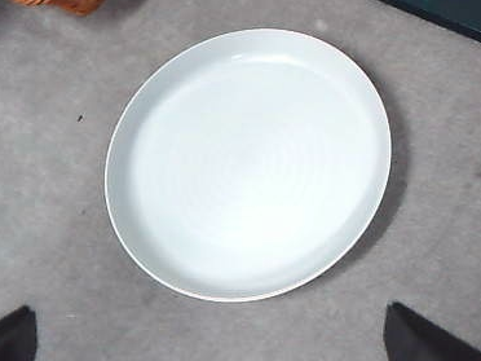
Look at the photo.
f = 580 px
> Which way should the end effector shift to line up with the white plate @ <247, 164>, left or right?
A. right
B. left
A.
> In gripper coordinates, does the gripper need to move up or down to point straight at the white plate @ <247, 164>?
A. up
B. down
B.
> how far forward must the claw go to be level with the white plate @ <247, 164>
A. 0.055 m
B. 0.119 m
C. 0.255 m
C.
